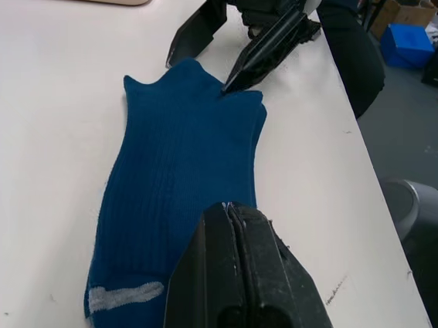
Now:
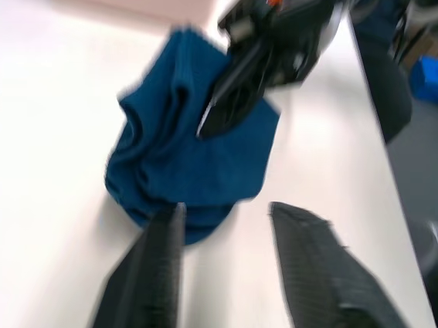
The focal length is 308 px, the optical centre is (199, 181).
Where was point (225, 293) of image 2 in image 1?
hidden
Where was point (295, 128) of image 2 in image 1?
hidden
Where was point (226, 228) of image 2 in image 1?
hidden
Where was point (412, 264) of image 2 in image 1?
[381, 199]
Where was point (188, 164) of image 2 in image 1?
moved
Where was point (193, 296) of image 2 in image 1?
hidden
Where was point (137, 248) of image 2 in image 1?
on the gripper
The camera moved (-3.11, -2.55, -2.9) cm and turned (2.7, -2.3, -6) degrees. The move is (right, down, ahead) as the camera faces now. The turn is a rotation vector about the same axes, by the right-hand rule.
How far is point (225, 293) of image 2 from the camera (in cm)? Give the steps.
Same point in image 1: hidden, so can't triangulate
Depth by eye ≈ 17.6 cm
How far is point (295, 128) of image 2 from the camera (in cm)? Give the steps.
Same point in image 1: hidden, so can't triangulate
Depth by eye ≈ 30.2 cm
